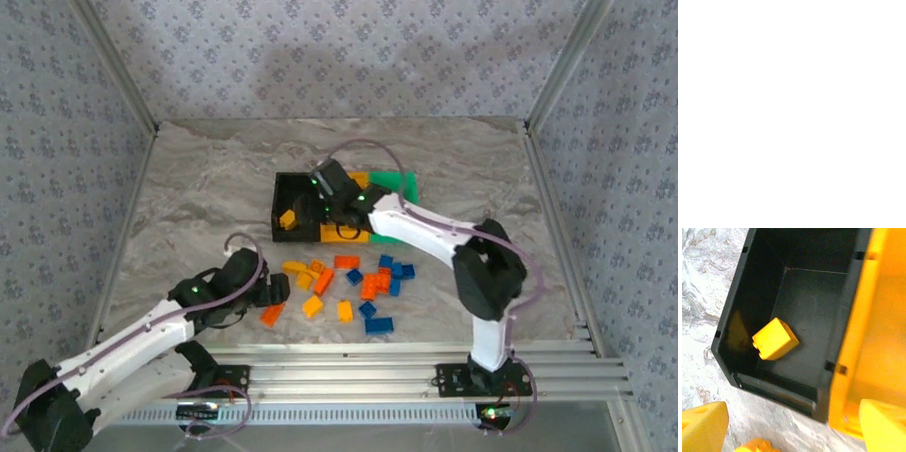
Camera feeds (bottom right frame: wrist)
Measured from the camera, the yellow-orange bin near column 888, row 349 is 19 cm away.
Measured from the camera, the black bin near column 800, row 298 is 24 cm away.
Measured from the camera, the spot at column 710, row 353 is 28 cm away.
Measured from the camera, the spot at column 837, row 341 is 14 cm away.
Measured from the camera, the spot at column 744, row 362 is 22 cm away.
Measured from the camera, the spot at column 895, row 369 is 19 cm away.
